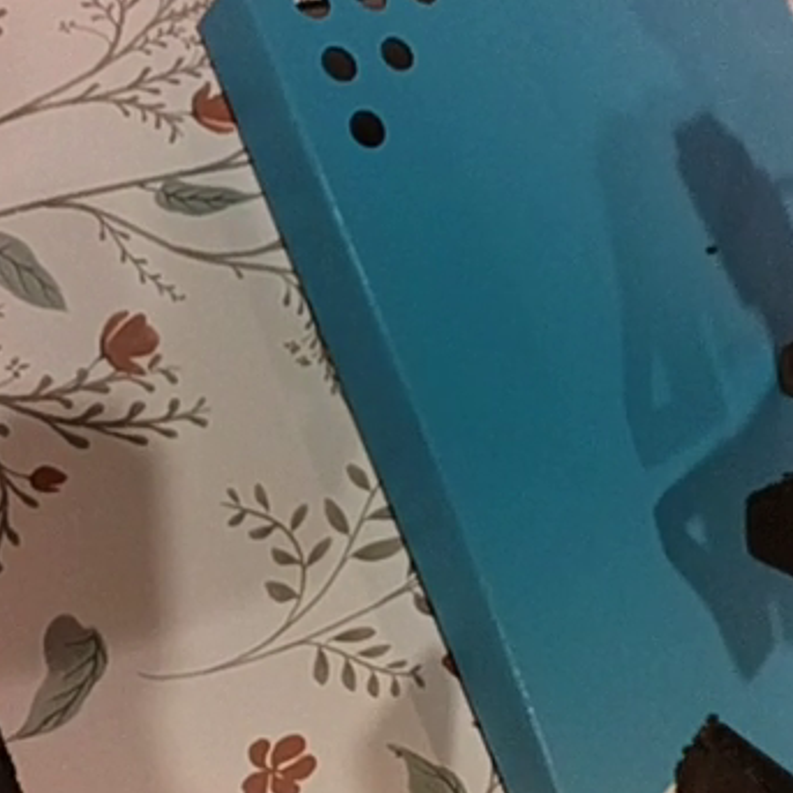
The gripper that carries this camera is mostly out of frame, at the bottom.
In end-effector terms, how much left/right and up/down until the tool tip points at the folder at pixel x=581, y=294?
5.3 centimeters to the right, 3.1 centimeters up
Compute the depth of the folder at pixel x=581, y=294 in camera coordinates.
17.1 centimeters
